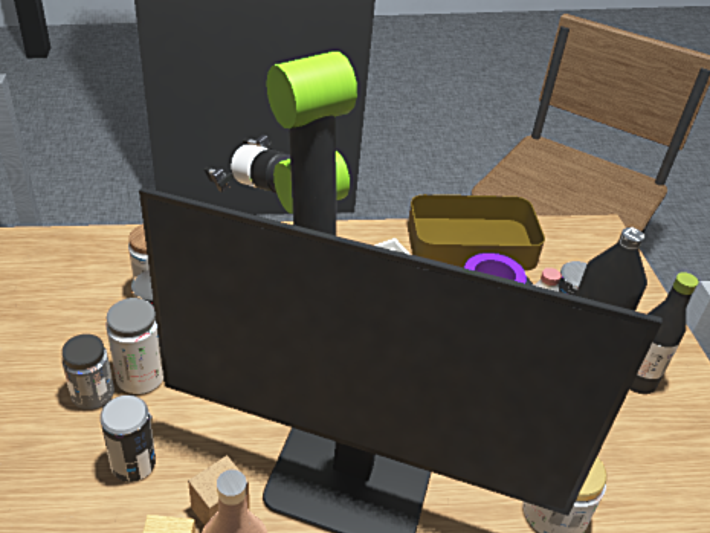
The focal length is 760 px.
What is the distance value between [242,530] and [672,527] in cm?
65.4

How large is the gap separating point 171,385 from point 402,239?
0.622m

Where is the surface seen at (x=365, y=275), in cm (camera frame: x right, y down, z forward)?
(1.1, 1.0, 85.2)

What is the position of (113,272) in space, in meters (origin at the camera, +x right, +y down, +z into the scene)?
(-0.456, 0.012, 1.412)

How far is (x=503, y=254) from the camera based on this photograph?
1.476 meters

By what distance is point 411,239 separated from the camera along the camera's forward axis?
5.015 feet

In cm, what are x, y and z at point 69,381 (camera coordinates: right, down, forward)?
(-43.4, 17.4, 113.6)

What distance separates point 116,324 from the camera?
1119 millimetres

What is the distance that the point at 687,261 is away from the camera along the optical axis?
2.727 m

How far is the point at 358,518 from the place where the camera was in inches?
42.32

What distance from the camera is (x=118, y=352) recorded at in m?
1.141

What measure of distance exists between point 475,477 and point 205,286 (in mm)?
432

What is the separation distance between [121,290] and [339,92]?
0.646 m

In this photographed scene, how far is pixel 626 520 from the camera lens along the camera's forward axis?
3.691 feet

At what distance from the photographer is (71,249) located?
1450 millimetres

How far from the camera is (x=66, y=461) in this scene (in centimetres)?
110.7
